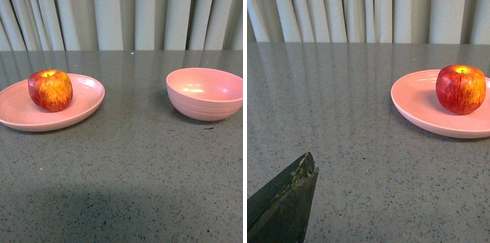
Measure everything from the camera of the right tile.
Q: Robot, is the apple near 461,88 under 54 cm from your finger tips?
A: yes
